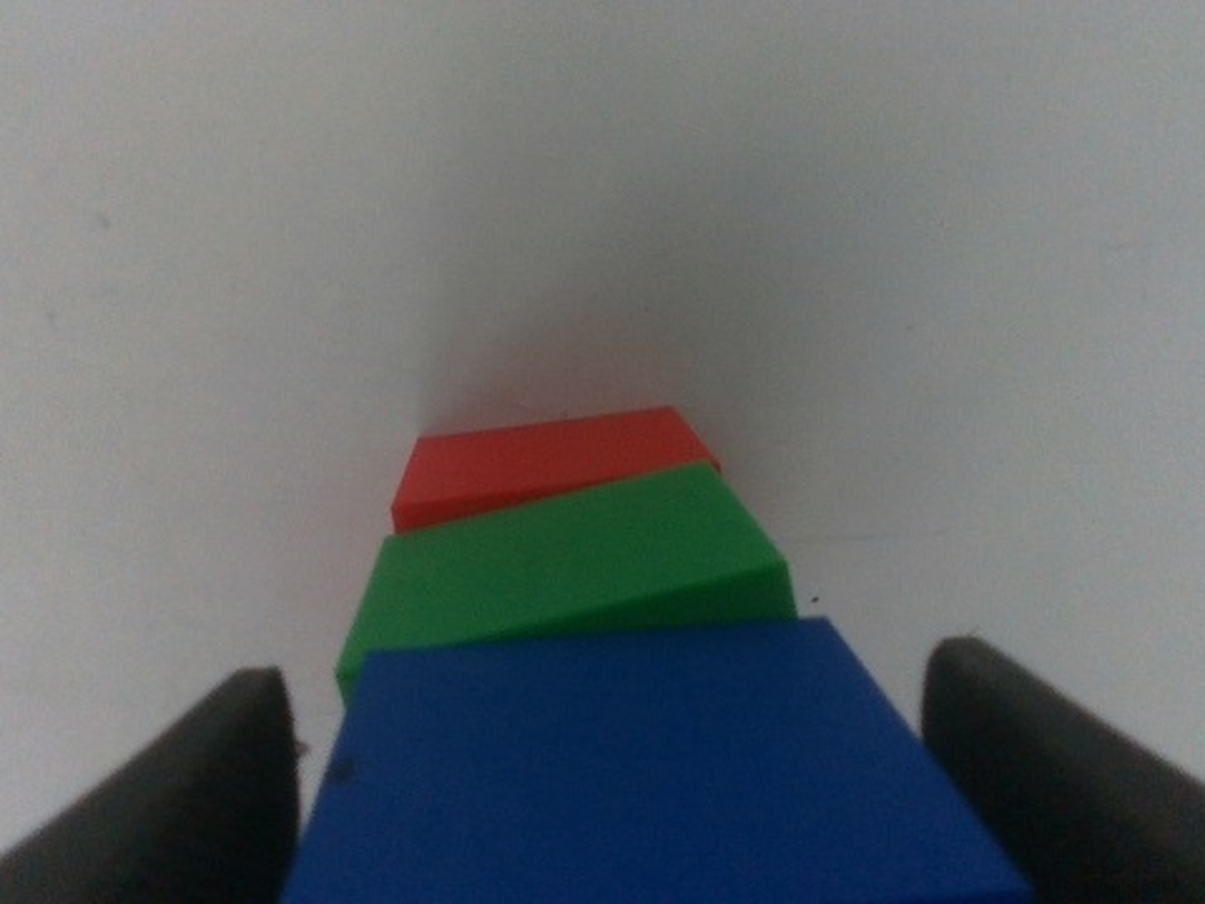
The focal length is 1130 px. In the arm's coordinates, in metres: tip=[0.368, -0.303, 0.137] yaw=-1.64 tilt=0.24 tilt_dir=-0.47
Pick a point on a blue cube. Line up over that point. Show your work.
Blue cube: at (636, 769)
Spot straight below the gripper: (633, 730)
Offset right in the image ~ -0.002 m
Offset up in the image ~ 0.005 m (as if seen from straight overhead; perspective puts the point's pixel below the landing spot)
Image right, in the arm's axes = (cos(yaw), sin(yaw)) = (cos(-1.64), sin(-1.64)) = (-0.069, -0.998)
Image up, in the arm's axes = (-sin(yaw), cos(yaw)) = (0.998, -0.069)
Move = offset right * image right + offset up * image up = -0.002 * (-0.069, -0.998) + 0.005 * (0.998, -0.069) = (0.005, 0.002) m
New position = tip + move = (0.368, -0.303) + (0.005, 0.002) = (0.373, -0.301) m
Distance to move = sqrt(0.005**2 + 0.002**2) = 0.005 m
Lined up before moving (within 0.02 m)? 0.005 < 0.02, so yes
